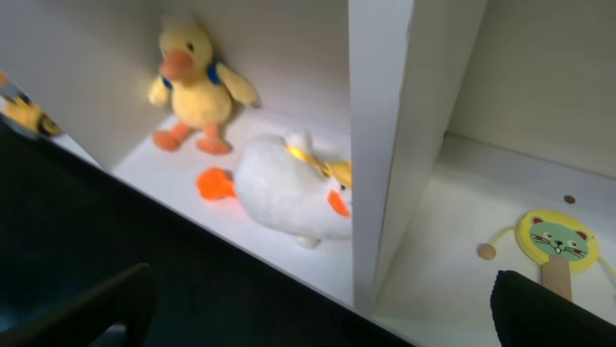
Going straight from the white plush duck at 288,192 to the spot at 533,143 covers 0.232 m.
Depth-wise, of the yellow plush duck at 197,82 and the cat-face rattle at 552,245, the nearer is the cat-face rattle.
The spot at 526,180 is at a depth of 0.284 m.
